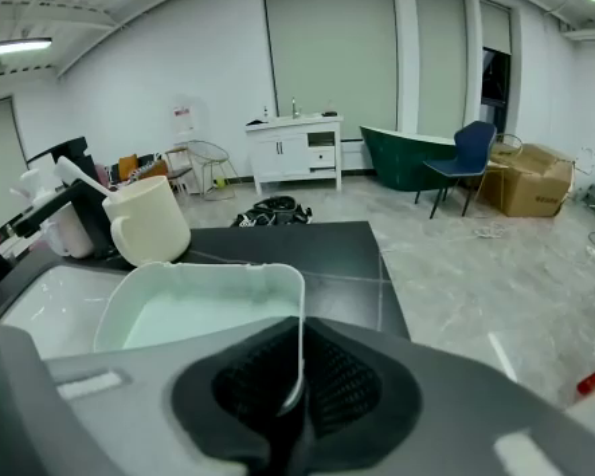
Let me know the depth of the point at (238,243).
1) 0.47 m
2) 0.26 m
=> 2)
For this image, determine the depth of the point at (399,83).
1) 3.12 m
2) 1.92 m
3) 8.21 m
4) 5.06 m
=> 2)
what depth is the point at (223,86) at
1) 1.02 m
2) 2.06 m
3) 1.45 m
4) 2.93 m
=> 2)
